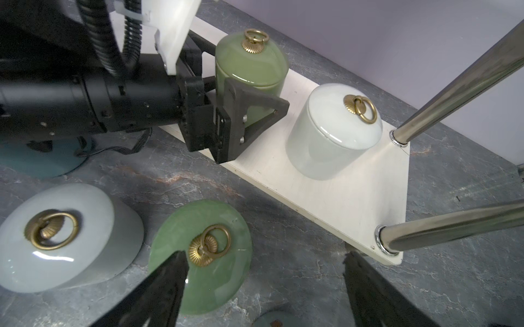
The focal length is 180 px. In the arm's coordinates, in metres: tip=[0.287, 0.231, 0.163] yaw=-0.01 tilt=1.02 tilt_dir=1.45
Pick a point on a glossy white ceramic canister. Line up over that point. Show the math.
Glossy white ceramic canister: pixel (73, 249)
Where the gripper would land: (249, 269)
Gap right in the picture: about -0.130 m
Gap up in the picture: about 0.010 m
Picture right, in the arm's axes = (cos(yaw), sin(yaw)) = (cos(-0.01), sin(-0.01)) = (1.000, -0.010)
Picture up, in the arm's axes = (-sin(yaw), cos(yaw)) = (0.010, 1.000)
Move = gap right * picture right + gap up * picture up = -0.130 * (1.000, -0.010) + 0.010 * (0.010, 1.000) = (-0.130, 0.011) m
Target = tip + move = (0.287, 0.231) + (-0.130, 0.011) = (0.157, 0.242) m
Length of the move = sqrt((-0.130)^2 + 0.011^2) = 0.130 m
Lined up already (within 0.02 m)? 0.130 >= 0.02, so no
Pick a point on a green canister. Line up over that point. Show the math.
Green canister: pixel (250, 58)
Where the gripper would land: (249, 269)
Gap right in the picture: about -0.016 m
Gap up in the picture: about 0.146 m
Picture right, in the arm's axes = (cos(yaw), sin(yaw)) = (cos(-0.01), sin(-0.01)) = (1.000, -0.010)
Picture up, in the arm's axes = (-sin(yaw), cos(yaw)) = (0.010, 1.000)
Move = gap right * picture right + gap up * picture up = -0.016 * (1.000, -0.010) + 0.146 * (0.010, 1.000) = (-0.015, 0.146) m
Target = tip + move = (0.287, 0.231) + (-0.015, 0.146) = (0.272, 0.377) m
Length of the move = sqrt((-0.015)^2 + 0.146^2) = 0.147 m
Lined up already (within 0.02 m)? 0.147 >= 0.02, so no
